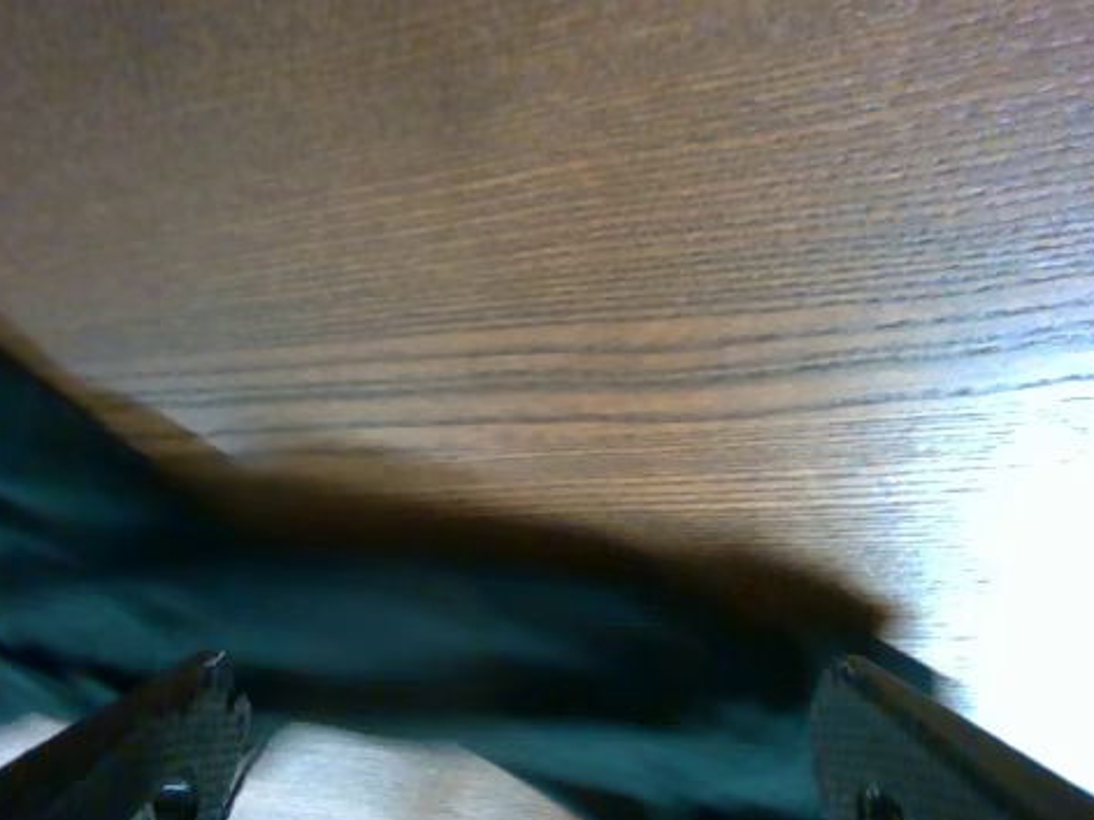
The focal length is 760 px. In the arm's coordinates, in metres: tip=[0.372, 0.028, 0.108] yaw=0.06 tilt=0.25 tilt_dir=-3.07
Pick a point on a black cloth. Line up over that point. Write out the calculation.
Black cloth: at (12, 572)
Going straight down, the gripper lands at: (637, 367)
Gap right in the picture: about -0.231 m
Gap up in the picture: about -0.103 m
Picture right, in the arm's axes = (cos(yaw), sin(yaw)) = (cos(0.06), sin(0.06)) = (0.998, 0.060)
Picture up, in the arm's axes = (-sin(yaw), cos(yaw)) = (-0.060, 0.998)
Move = gap right * picture right + gap up * picture up = -0.231 * (0.998, 0.060) + (-0.103) * (-0.060, 0.998) = (-0.224, -0.117) m
Target = tip + move = (0.372, 0.028) + (-0.224, -0.117) = (0.148, -0.089) m
Distance to move = sqrt((-0.224)^2 + (-0.117)^2) = 0.253 m
Lined up before the move (within 0.02 m)? 0.253 >= 0.02, so no
